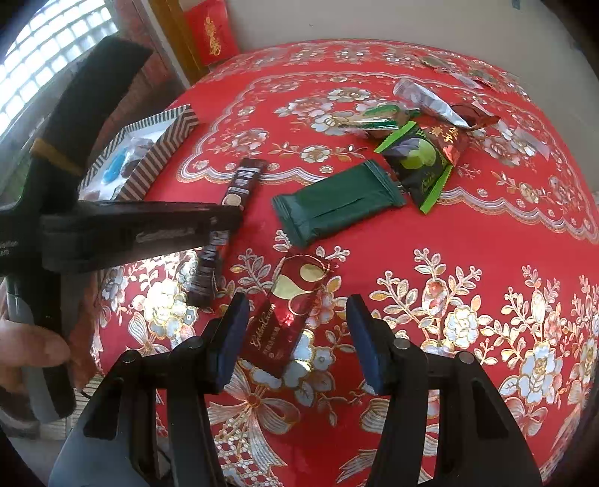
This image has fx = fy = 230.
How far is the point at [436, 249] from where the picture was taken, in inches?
Maybe 5.7 in.

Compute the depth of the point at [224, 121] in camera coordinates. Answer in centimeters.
28.6 cm.

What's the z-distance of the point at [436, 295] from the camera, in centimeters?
Maybe 13.0 cm.

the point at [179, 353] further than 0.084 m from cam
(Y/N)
N

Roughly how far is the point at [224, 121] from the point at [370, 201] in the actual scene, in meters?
About 0.247 m, straight-line.

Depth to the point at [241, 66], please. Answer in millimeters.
435 mm or so.

